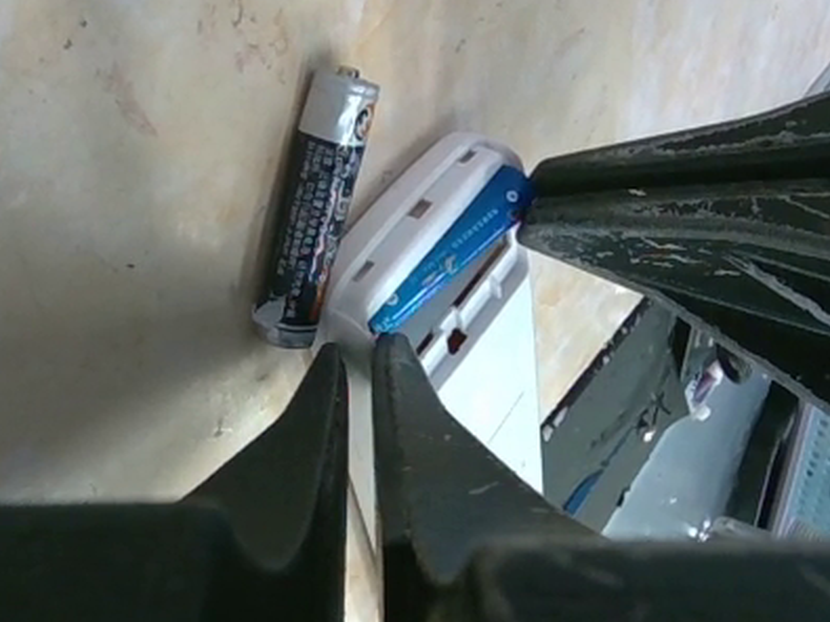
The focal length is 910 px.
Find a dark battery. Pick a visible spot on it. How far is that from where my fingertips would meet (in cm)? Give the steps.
Where the fingertips would meet: at (365, 358), depth: about 14.9 cm
Dark battery: at (341, 97), depth: about 13.1 cm
Ahead = object depth - fingertip depth = 13.1 - 14.9 = -1.8 cm
Right of the fingertips: about -0.4 cm
Down from the fingertips: about -4.0 cm
Straight-line distance = sqrt(ahead^2 + right^2 + down^2) = sqrt((-1.8)^2 + (-0.4)^2 + (-4.0)^2) = 4.4 cm
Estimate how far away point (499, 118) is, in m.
0.193
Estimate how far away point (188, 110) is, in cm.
11.6
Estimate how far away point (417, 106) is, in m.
0.163
